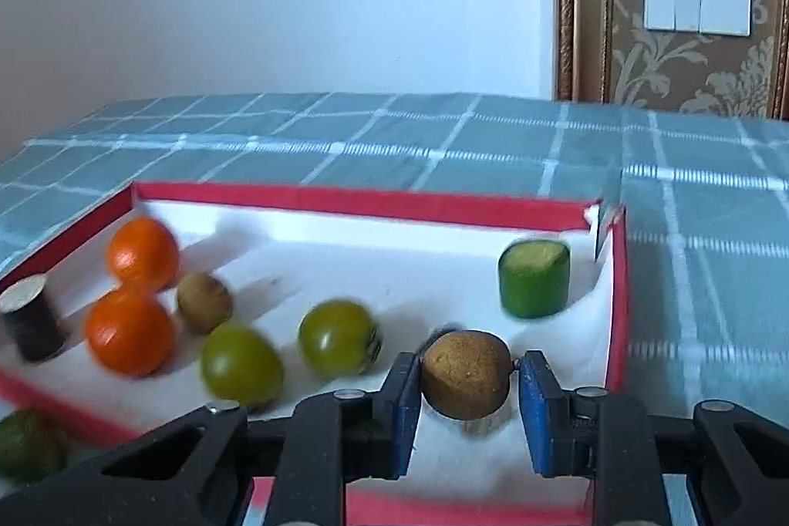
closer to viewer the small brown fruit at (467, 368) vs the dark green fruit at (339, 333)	the small brown fruit
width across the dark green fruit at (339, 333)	3.4cm
